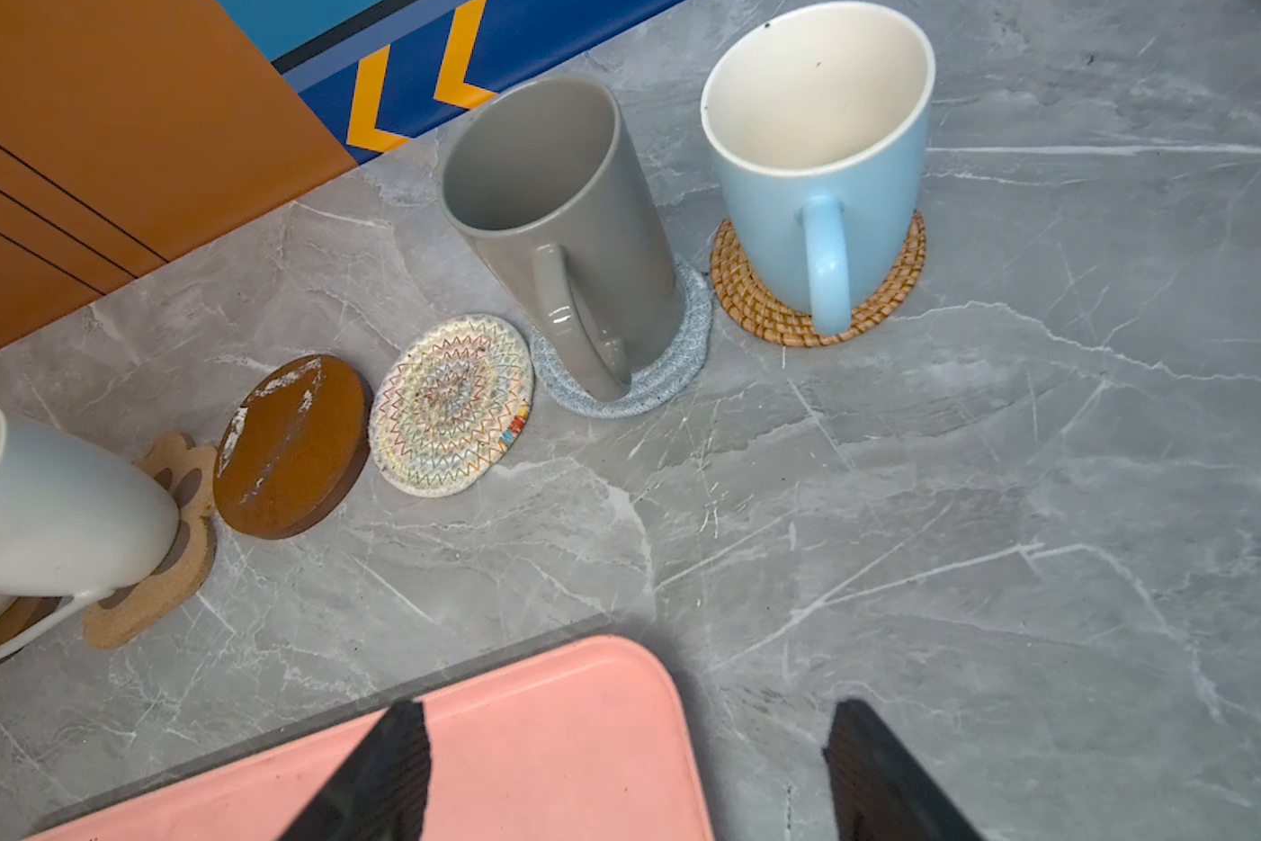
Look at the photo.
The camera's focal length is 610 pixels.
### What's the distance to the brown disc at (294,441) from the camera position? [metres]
0.367

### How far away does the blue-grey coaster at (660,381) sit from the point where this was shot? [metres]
0.310

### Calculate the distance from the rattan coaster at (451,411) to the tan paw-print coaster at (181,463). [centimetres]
20.2

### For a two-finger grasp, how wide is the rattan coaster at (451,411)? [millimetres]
105

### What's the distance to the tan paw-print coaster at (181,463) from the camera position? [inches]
15.6

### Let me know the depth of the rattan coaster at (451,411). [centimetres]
34.5

